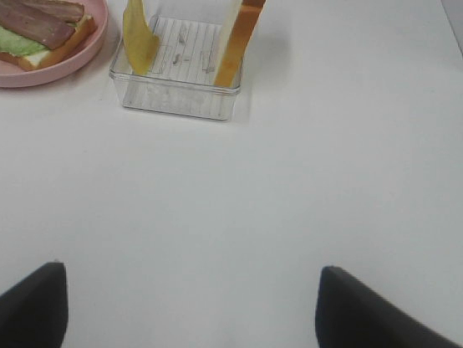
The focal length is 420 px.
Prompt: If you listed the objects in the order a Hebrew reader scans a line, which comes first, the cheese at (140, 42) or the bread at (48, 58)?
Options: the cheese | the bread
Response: the cheese

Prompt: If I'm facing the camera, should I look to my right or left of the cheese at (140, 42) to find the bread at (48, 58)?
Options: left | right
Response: right

